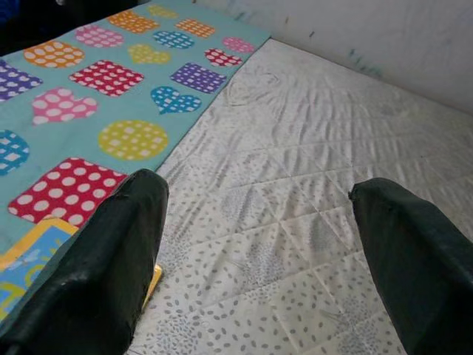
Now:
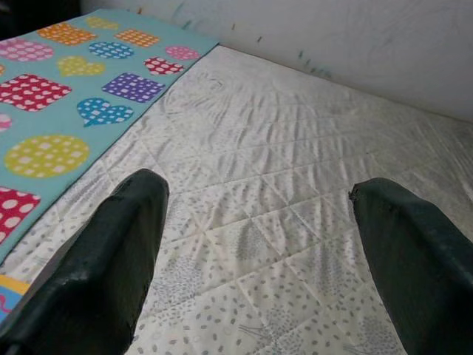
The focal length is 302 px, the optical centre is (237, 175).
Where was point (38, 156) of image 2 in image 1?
[125, 139]
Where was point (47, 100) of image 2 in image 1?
[124, 87]
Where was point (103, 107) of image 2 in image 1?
[173, 96]
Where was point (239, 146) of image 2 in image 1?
[301, 141]
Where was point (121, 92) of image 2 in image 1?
[187, 81]
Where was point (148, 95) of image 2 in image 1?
[212, 86]
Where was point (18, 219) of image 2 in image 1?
hidden
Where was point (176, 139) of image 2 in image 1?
[243, 131]
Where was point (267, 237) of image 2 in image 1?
[335, 231]
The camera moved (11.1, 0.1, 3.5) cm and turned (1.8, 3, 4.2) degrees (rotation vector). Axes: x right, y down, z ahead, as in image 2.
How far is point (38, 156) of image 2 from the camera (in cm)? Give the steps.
Same point in image 1: (125, 139)
Lens distortion: small
With the camera's turn undone = (125, 139) rotated by (-1.8, -3, -4.2) degrees = (105, 157)
Parallax in x = 105 - 38 = 67 px
Pixels from centre = 105 - 237 = -132 px
Depth = (focal length * move right - pixels from centre * move ahead) / parallax = (302 * 11.1 - (-132) * 3.5) / 67 = (3352.2 - (-462)) / 67 = 3814.2 / 67 = 56.9 cm
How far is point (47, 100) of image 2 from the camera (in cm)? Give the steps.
Same point in image 1: (124, 87)
Lens distortion: small
With the camera's turn undone = (124, 87) rotated by (-1.8, -3, -4.2) degrees = (101, 105)
Parallax in x = 101 - 47 = 54 px
Pixels from centre = 101 - 237 = -136 px
Depth = (focal length * move right - pixels from centre * move ahead) / parallax = (302 * 11.1 - (-136) * 3.5) / 54 = (3352.2 - (-476)) / 54 = 3828.2 / 54 = 70.9 cm
